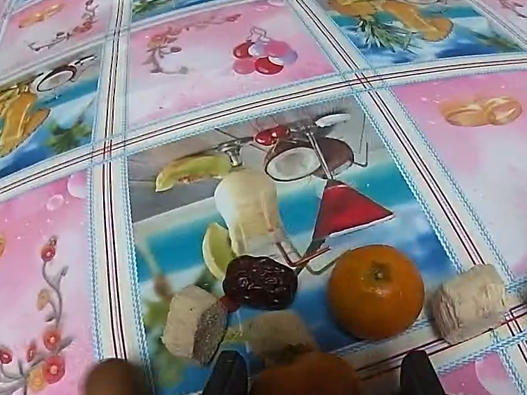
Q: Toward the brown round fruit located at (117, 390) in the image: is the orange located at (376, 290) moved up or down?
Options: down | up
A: down
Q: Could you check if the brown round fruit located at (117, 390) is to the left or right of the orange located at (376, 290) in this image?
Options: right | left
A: left
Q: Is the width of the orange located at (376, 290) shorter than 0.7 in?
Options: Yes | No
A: No
